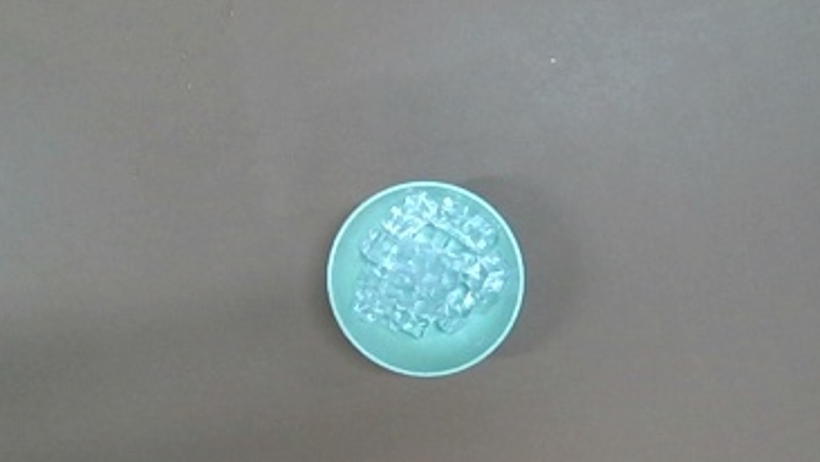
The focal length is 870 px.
A gripper closing on the ice needs an opening of about 10.2 centimetres.
From where the picture was taken, the ice is about 61.8 centimetres away.
